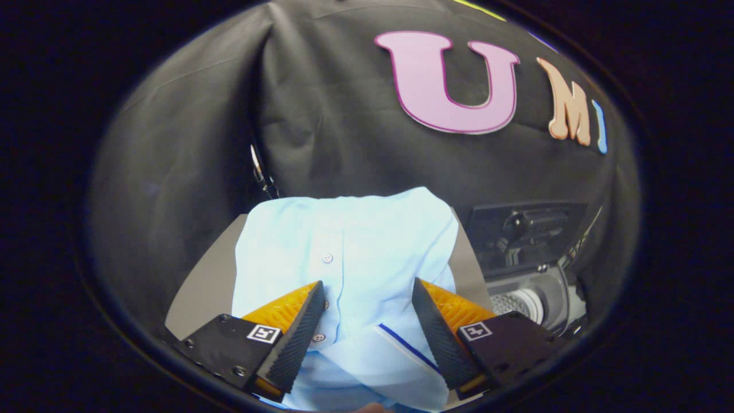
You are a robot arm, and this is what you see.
Query: Estimate the camera's range to the black cloth wall @ (x=321, y=115). Report lengths in centimeters. Use a full sentence.
Result: In this image, the depth of the black cloth wall @ (x=321, y=115) is roughly 34.6 centimetres.
Query: What's the range from the camera to the surface at (x=243, y=99) (centimeters)? Use a full sentence.
Result: Measured from the camera, the surface at (x=243, y=99) is 25.2 centimetres away.
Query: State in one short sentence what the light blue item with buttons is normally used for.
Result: It is normally worn on the body as clothing.
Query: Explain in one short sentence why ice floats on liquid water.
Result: Ice floats because it is less dense than liquid water.
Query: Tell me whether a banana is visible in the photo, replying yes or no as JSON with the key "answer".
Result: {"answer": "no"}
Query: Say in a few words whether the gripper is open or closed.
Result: The gripper is open.
